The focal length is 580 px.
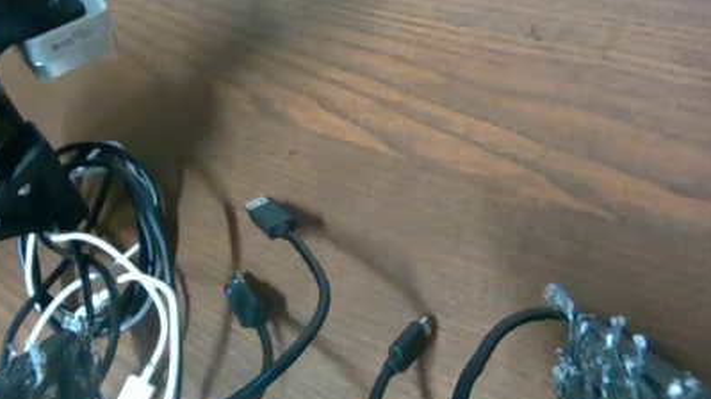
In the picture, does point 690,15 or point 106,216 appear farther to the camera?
point 106,216

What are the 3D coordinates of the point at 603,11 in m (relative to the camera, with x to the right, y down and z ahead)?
(0.128, -0.098, 0.306)

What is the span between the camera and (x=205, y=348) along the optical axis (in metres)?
0.278

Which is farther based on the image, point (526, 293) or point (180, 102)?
point (180, 102)

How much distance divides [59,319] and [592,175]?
27.7cm

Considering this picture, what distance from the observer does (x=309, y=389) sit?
10.05 inches

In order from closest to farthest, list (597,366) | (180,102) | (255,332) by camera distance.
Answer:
(597,366), (255,332), (180,102)

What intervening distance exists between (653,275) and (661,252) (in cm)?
1.1

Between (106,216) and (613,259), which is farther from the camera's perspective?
(106,216)

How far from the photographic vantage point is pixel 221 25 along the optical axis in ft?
1.267

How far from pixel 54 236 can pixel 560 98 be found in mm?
269

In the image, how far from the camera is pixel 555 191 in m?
0.268

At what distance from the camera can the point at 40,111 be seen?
15.71 inches

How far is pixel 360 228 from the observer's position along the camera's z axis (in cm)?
28.5

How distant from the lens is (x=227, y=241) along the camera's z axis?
0.993 feet

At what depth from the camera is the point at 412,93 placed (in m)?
0.315

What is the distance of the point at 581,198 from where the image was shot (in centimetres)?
26.3

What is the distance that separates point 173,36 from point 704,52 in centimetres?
31.8

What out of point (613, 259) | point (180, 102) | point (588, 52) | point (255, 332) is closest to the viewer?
point (613, 259)

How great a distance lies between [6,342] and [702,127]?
365 millimetres

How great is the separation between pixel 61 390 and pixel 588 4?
0.312m

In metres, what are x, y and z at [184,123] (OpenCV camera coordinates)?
(-0.107, -0.047, 0.352)

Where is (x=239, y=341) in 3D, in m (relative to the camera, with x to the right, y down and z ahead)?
(-0.056, 0.067, 0.274)
